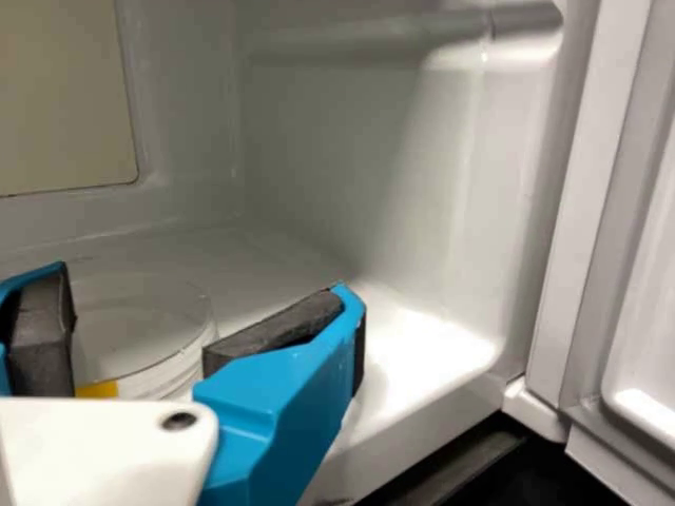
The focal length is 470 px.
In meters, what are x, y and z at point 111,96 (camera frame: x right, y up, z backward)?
(-0.136, 0.092, -0.290)

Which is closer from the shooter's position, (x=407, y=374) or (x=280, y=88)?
(x=407, y=374)

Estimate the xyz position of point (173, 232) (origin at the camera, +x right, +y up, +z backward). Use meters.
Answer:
(-0.105, 0.010, -0.309)

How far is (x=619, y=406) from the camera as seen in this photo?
16.9 cm

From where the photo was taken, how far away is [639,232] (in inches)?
6.20

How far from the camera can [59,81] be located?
0.271m

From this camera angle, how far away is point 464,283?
21.1 centimetres

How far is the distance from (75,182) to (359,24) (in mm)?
192

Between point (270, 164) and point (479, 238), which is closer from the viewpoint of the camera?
point (479, 238)

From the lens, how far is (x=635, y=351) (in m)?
0.169

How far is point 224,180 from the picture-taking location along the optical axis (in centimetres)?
34.0

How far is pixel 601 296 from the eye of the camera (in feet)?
0.564

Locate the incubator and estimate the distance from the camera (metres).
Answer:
[348, 179], 0.257 metres

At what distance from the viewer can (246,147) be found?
333 mm

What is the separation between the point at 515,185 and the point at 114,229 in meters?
0.237

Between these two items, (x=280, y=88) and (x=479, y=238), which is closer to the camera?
(x=479, y=238)

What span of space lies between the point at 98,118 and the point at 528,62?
9.61 inches

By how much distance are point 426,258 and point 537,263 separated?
5.0 cm

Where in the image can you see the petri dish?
(138, 337)
